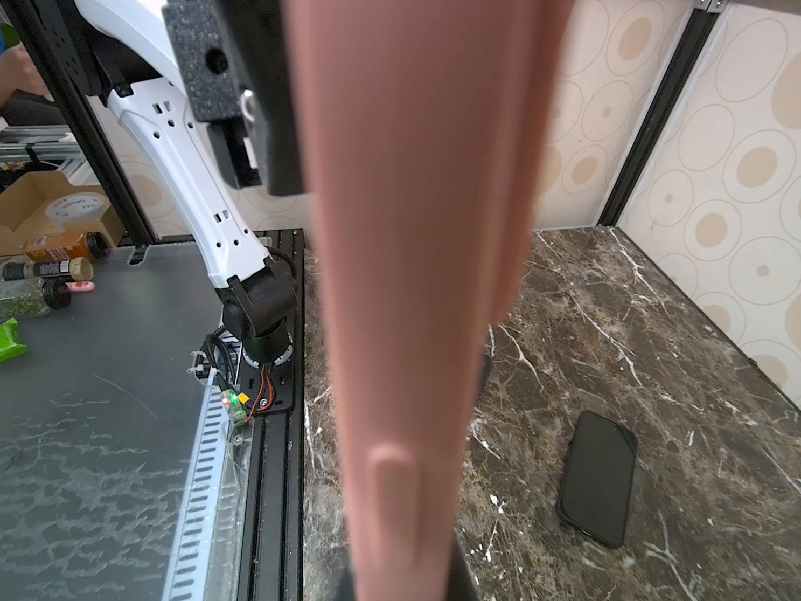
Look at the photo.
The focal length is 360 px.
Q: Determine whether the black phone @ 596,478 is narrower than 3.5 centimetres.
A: no
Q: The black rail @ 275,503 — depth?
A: The black rail @ 275,503 sits 40.7 centimetres from the camera.
